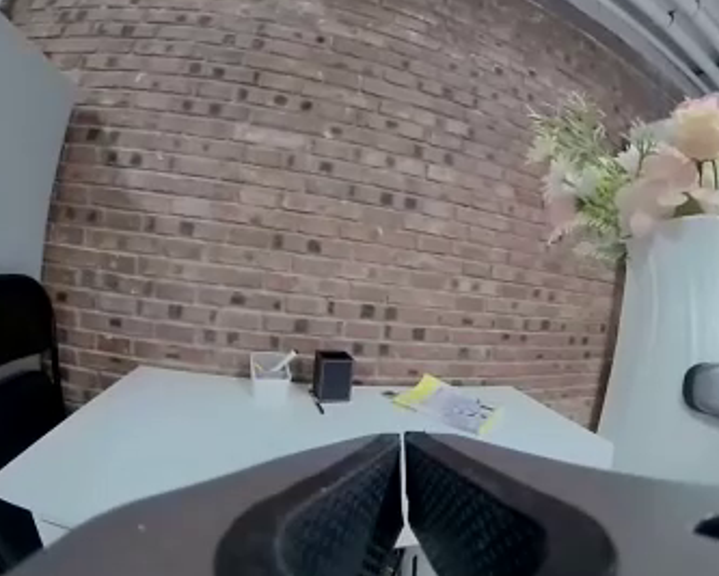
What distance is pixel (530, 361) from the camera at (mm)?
Around 1136 mm.

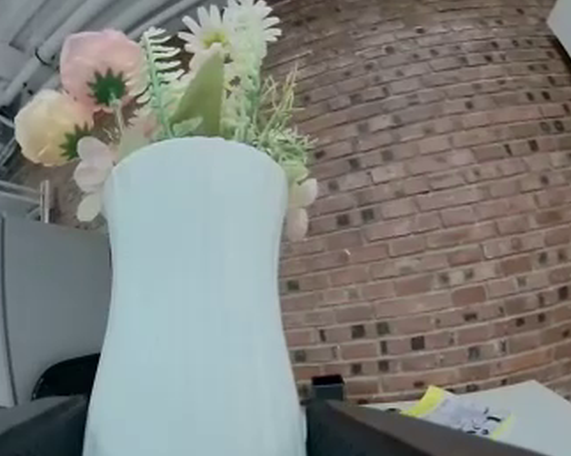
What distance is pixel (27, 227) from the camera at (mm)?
Around 626 mm.

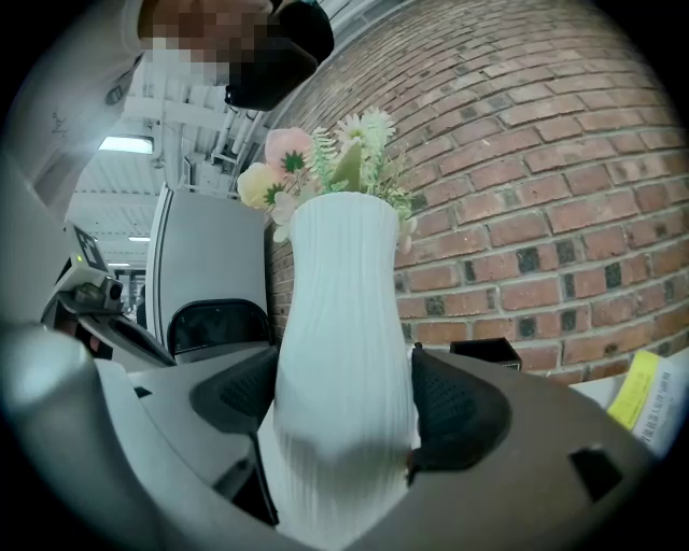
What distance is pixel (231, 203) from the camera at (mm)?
Around 711 mm.

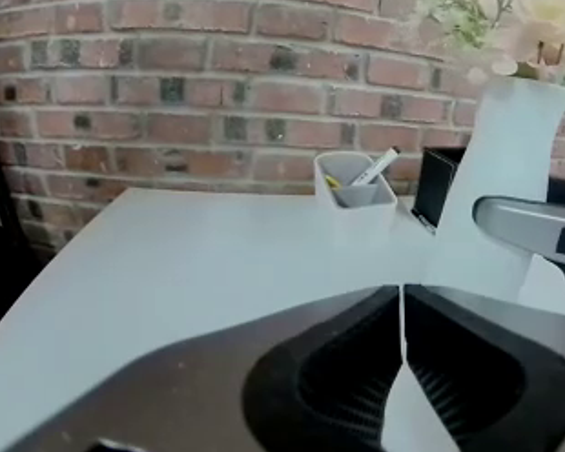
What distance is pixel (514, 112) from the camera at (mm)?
Around 117 mm.

